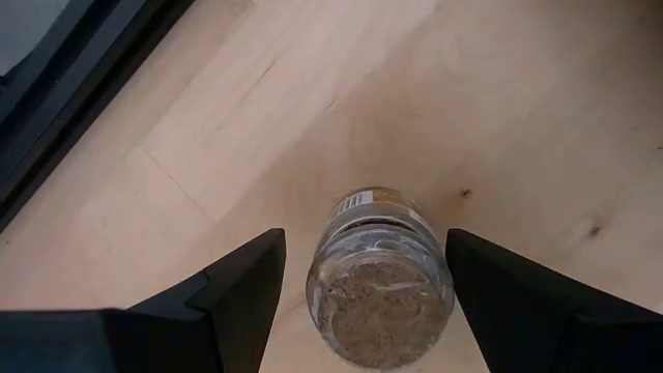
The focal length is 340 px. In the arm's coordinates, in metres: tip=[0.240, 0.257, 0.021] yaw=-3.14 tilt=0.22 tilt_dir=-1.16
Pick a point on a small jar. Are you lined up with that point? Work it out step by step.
Small jar: pixel (380, 279)
Going straight down, the gripper lands at: (365, 247)
Gap right in the image ~ 0.004 m
Gap up in the image ~ 0.002 m
Image right, in the arm's axes = (cos(yaw), sin(yaw)) = (cos(-3.14), sin(-3.14)) = (-1.000, -0.002)
Image up, in the arm's axes = (-sin(yaw), cos(yaw)) = (0.002, -1.000)
Move = gap right * image right + gap up * image up = 0.004 * (-1.000, -0.002) + 0.002 * (0.002, -1.000) = (-0.004, -0.002) m
Goal = tip + move = (0.240, 0.257) + (-0.004, -0.002) = (0.236, 0.255) m
Length of the move = sqrt((-0.004)**2 + (-0.002)**2) = 0.004 m
Lined up (within 0.02 m)? 0.004 < 0.02, so yes
